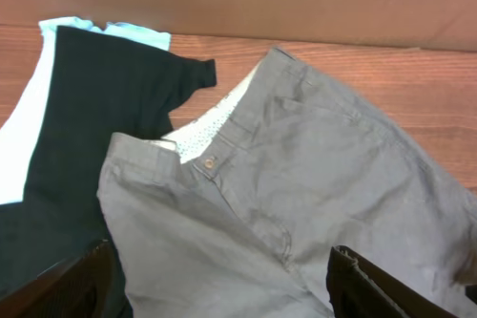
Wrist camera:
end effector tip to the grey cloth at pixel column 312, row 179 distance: 0.446 m
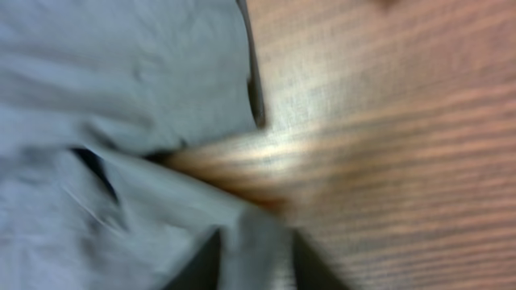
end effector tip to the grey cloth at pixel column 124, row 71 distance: 0.151 m
